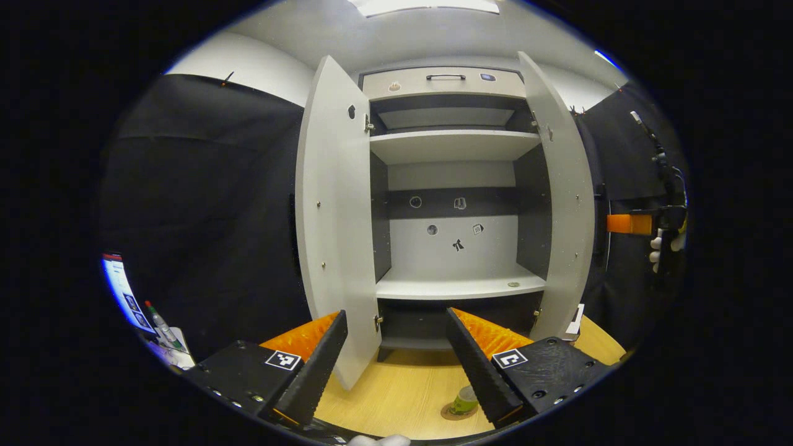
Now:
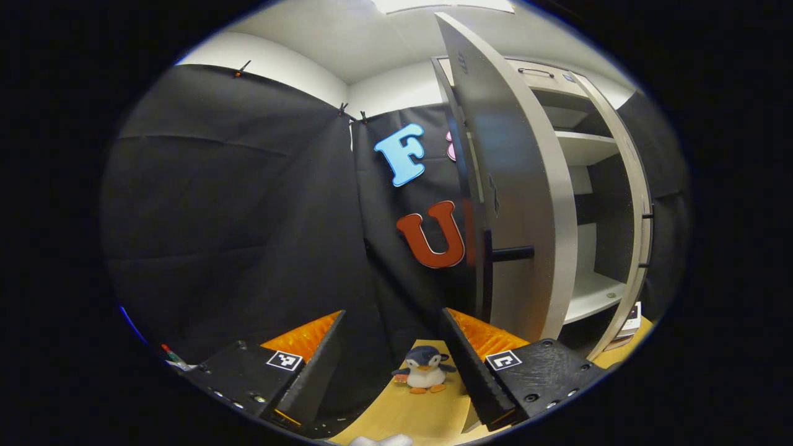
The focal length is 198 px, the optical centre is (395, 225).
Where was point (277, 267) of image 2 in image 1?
[244, 237]
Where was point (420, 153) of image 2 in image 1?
hidden
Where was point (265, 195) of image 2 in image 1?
[239, 181]
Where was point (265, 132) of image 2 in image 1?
[243, 132]
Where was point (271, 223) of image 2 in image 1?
[242, 202]
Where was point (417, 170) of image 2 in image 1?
hidden
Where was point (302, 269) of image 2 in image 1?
[263, 240]
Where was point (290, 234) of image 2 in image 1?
[256, 212]
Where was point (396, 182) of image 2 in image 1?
hidden
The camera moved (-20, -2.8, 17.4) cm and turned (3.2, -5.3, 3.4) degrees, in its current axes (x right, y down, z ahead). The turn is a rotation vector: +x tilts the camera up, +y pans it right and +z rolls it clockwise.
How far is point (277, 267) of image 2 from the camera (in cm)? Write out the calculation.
Match in image 1: (244, 237)
Lens distortion: too large to triangulate
Depth ~ 60.4 cm
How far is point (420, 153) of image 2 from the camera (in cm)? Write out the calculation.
Match in image 1: hidden, so can't triangulate
Depth ~ 95.5 cm
